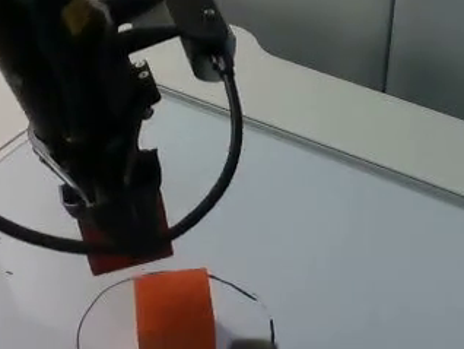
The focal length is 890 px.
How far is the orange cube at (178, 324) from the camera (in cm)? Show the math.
Real size ≈ 4.7 cm
Opposite edges: (138, 328), (213, 321)
Apparent size = √((213 − 138)² + (328 − 321)²) = 75 px
Distance from the camera = focal length × real size / apparent size = 890 × 4.7 / 75 = 55.8 cm
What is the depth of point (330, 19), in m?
0.923
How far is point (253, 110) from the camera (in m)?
0.835
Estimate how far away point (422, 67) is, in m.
0.896
